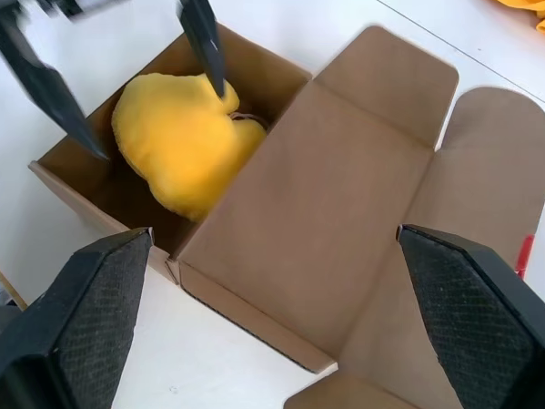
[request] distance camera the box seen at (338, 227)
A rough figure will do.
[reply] 0.22 m
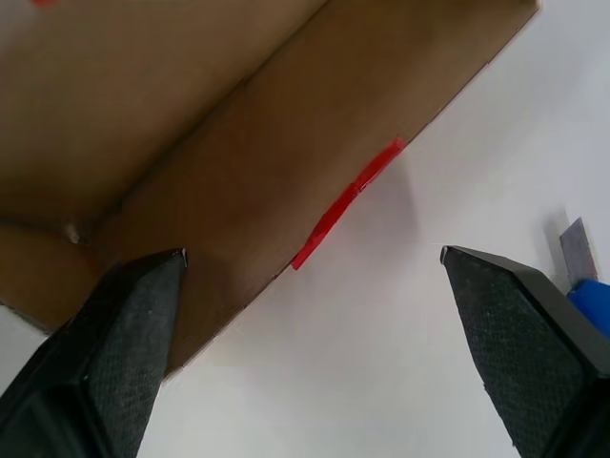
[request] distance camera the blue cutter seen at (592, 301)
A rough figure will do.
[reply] 0.13 m
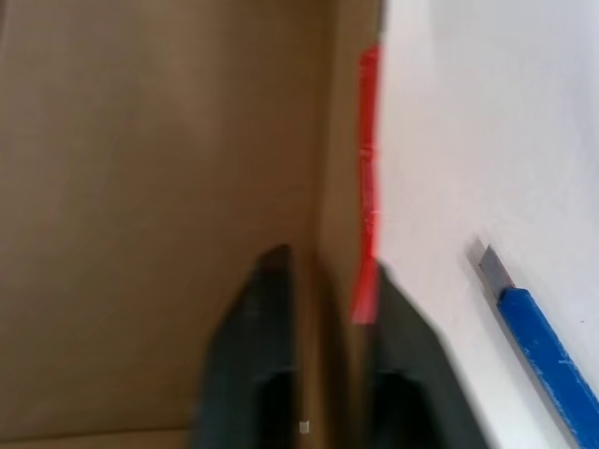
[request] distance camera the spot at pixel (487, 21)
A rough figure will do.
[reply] 0.16 m
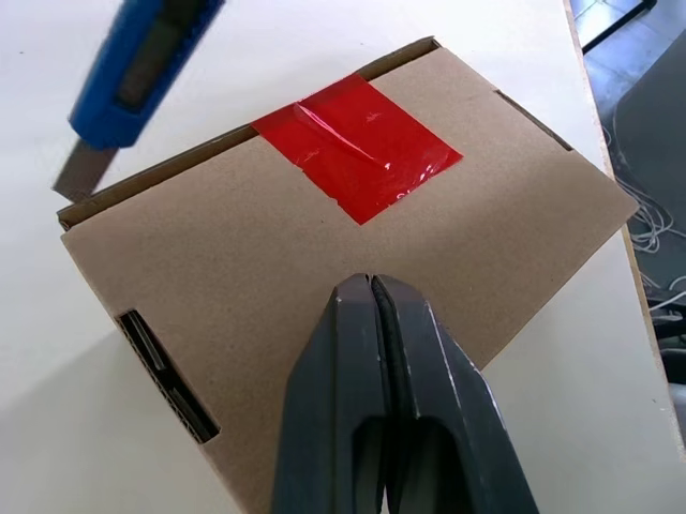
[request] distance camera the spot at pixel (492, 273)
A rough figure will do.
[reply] 0.11 m
